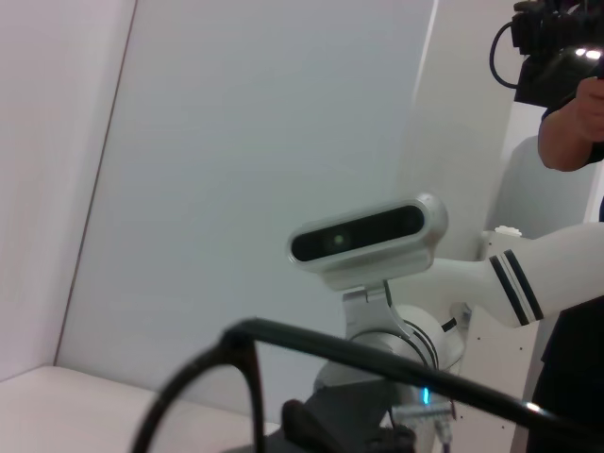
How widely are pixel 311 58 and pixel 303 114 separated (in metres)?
0.07

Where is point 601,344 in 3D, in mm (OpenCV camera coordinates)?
(493, 187, 936)

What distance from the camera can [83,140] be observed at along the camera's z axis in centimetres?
74.2

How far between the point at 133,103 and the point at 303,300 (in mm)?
357

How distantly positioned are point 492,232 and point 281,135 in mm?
1130

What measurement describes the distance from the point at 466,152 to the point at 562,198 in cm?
103.0

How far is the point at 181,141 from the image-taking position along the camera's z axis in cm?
78.5

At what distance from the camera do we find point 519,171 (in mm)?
2766

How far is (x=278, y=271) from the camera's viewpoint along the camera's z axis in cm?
76.1

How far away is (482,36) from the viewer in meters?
1.70

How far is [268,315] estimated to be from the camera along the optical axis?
0.76 metres

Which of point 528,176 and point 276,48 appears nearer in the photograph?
point 276,48

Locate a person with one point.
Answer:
[571, 124]

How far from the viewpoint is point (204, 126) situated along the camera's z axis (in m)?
0.78

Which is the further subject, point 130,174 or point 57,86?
point 130,174

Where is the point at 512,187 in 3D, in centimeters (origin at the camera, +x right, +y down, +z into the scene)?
(103.3, -20.0, 275.7)

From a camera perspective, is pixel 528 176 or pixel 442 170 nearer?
pixel 442 170

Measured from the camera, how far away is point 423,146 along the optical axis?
1.71 metres
